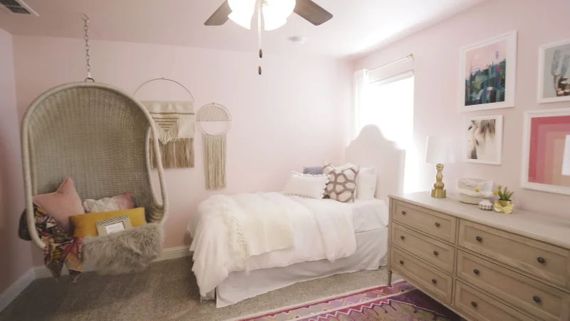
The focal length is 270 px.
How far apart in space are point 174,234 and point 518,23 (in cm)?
375

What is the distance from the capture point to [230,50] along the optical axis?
10.7 ft

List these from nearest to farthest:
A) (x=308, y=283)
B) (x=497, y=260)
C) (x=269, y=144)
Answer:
(x=497, y=260) → (x=308, y=283) → (x=269, y=144)

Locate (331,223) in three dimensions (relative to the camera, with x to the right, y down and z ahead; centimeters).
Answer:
(43, 59, 247)

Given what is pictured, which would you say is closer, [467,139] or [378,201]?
[467,139]

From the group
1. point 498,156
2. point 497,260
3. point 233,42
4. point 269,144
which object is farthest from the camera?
point 269,144

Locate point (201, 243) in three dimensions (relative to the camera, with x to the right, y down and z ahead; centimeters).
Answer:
(-65, 65, 208)

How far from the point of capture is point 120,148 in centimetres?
243

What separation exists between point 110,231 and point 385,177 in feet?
8.53

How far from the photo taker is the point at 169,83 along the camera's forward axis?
3.08 metres

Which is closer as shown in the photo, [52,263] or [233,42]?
[52,263]

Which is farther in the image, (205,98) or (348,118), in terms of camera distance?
(348,118)

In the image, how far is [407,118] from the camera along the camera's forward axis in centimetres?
303

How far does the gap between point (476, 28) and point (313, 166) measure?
2.11 m

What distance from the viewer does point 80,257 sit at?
167 cm

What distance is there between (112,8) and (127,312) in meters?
2.44

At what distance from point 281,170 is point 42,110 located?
247cm

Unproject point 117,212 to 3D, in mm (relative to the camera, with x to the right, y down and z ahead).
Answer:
(-1332, 416, 2109)

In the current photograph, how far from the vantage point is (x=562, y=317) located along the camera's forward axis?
1268 mm

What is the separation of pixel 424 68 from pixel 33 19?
11.8ft

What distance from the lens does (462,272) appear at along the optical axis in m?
1.74

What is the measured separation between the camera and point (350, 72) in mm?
3863

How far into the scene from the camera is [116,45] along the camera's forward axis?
2.89 meters
